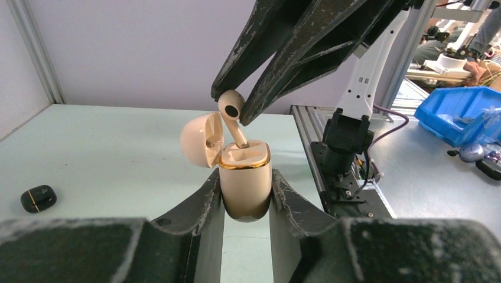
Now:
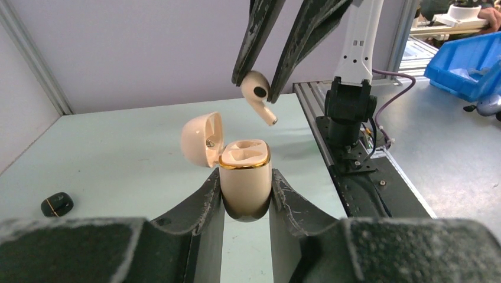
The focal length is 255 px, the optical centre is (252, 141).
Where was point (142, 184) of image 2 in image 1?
[132, 187]
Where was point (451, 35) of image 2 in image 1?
[438, 81]
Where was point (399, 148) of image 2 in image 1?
[387, 183]
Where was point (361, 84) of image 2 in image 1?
[360, 119]
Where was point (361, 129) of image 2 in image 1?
[354, 160]
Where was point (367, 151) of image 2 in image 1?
[358, 181]
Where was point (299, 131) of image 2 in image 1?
[293, 153]
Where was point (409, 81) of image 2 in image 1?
[401, 120]
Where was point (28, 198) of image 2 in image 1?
[5, 187]
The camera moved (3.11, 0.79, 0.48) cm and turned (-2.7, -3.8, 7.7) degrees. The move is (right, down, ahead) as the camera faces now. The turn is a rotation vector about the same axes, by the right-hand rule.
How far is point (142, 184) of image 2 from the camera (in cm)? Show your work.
Match in image 1: (132, 187)
Lens distortion: small
Without the rotation = (132, 187) rotated by (2.7, 3.8, -7.7) degrees = (159, 188)
Shift in x = 159 - 142 = 17 px
Pixels from centre = 159 - 252 = -93 px
Depth = (focal length * move right - pixels from centre * move ahead) / shift = (255 * 3.11 - (-93) * 0.48) / 17 = (793.05 - (-44.64)) / 17 = 837.69 / 17 = 49.3 cm
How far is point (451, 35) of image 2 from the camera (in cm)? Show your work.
Match in image 1: (438, 81)
Lens distortion: small
Without the rotation = (438, 81) rotated by (2.7, 3.8, -7.7) degrees = (457, 37)
Shift in x = 457 - 451 = 6 px, too small to triangulate
Estimated depth: about 109.6 cm
